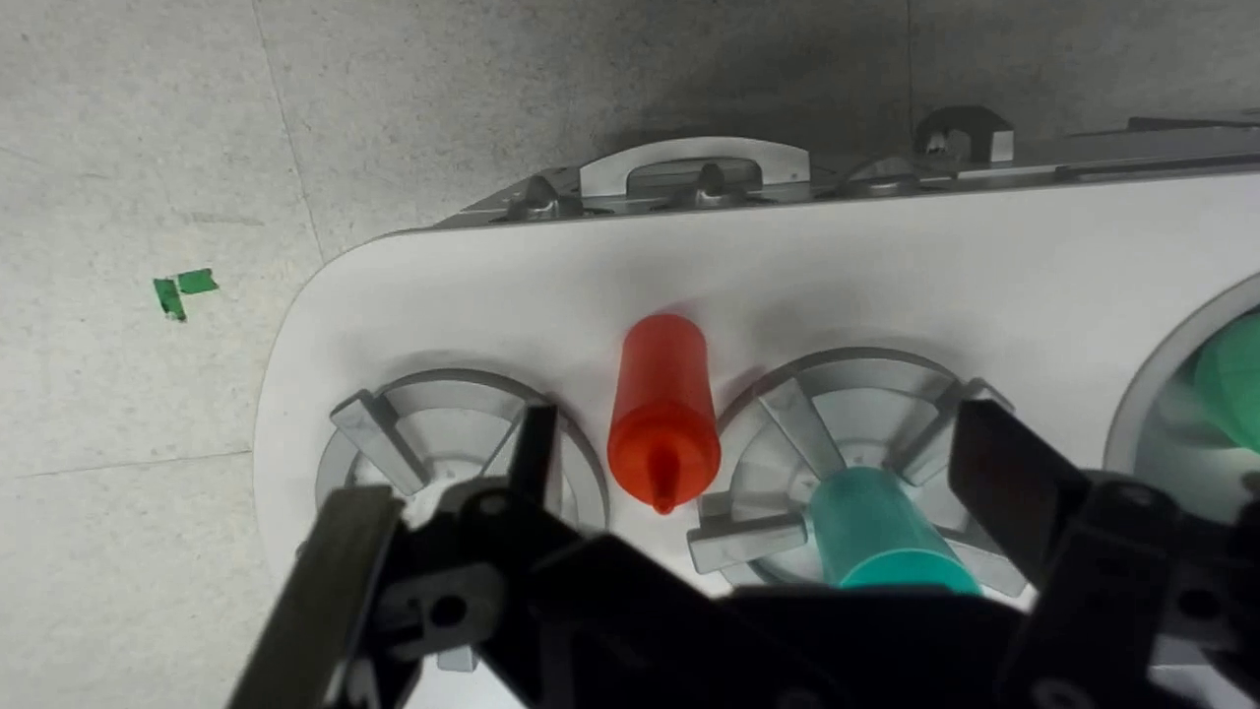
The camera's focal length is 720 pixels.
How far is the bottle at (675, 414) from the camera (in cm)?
21.4
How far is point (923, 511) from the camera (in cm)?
28.9
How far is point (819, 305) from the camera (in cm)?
28.5
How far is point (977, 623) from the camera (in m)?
0.09
